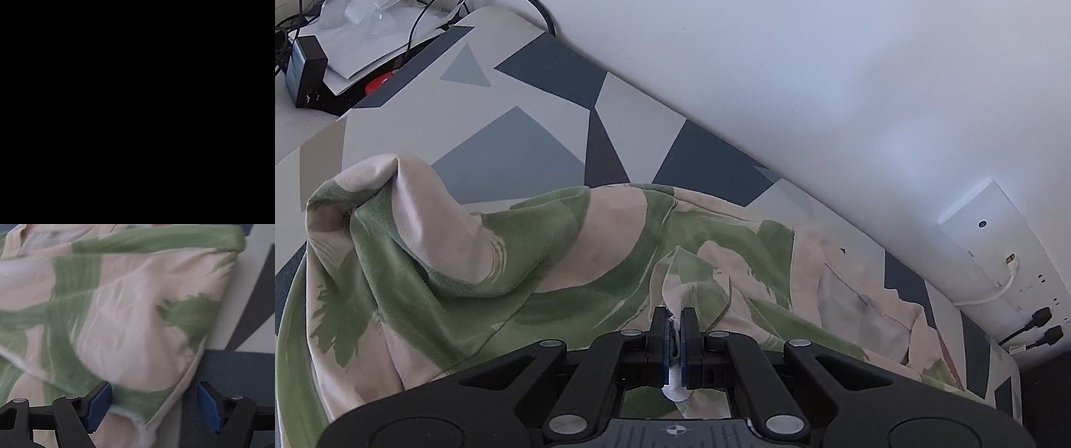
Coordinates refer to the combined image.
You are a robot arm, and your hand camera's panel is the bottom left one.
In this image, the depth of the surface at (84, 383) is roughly 0.16 metres.
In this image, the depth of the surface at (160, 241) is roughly 0.26 metres.
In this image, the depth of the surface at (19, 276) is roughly 0.24 metres.
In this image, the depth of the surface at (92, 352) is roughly 0.18 metres.
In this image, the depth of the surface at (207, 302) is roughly 0.20 metres.
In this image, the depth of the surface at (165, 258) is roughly 0.23 metres.
